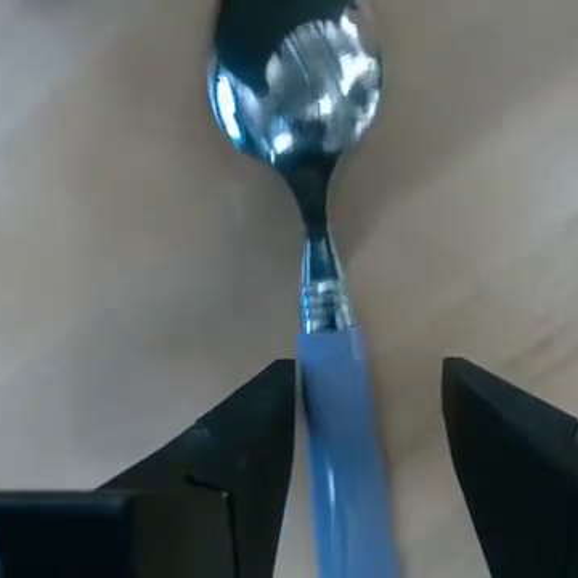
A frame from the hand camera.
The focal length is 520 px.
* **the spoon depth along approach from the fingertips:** 12 mm.
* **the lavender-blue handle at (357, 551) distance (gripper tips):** 36 mm.
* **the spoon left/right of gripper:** Left.
